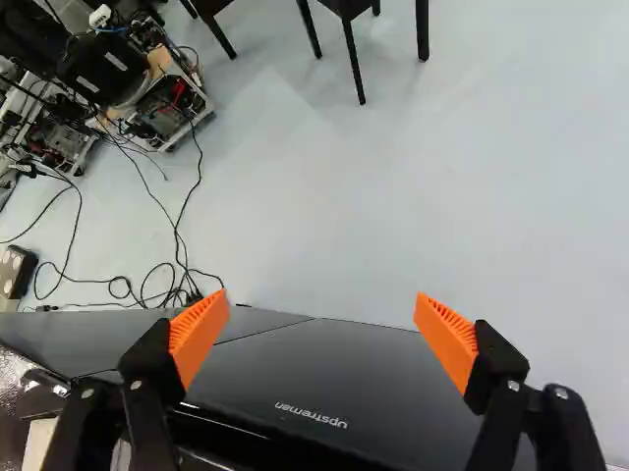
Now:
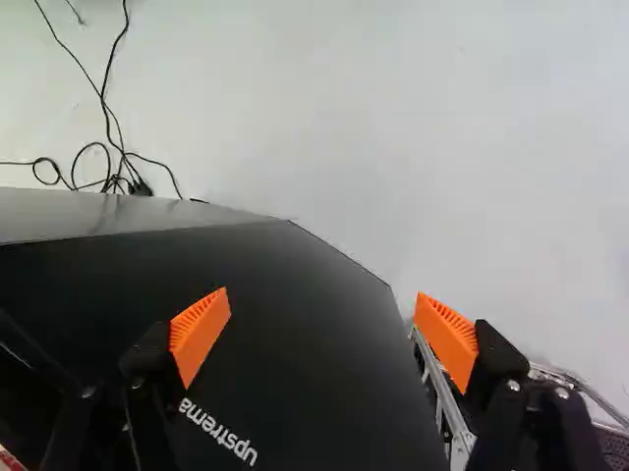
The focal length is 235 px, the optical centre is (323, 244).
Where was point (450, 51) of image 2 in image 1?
[440, 173]
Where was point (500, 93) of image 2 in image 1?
[491, 197]
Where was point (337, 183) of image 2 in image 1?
[364, 280]
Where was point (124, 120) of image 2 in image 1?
[190, 244]
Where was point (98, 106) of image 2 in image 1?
[172, 235]
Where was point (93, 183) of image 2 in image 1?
[158, 295]
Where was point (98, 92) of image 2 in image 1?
[173, 225]
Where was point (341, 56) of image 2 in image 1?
[355, 186]
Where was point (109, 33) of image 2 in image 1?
[186, 185]
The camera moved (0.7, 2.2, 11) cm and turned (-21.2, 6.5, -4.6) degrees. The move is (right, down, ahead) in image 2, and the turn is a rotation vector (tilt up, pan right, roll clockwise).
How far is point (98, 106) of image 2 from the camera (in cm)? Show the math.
In image 1: (172, 235)
Lens distortion: too large to triangulate
Estimated depth ≈ 98.5 cm
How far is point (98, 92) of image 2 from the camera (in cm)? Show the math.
In image 1: (173, 225)
Lens distortion: too large to triangulate
Estimated depth ≈ 97.7 cm
